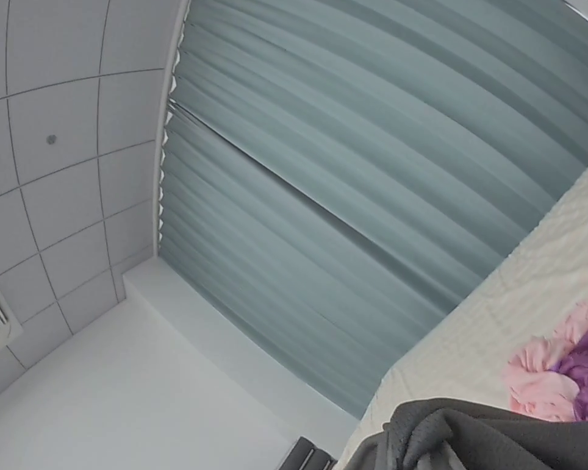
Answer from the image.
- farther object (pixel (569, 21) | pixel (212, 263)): Pixel (212, 263).
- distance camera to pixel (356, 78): 1.5 metres.
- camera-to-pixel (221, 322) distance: 3.2 metres.
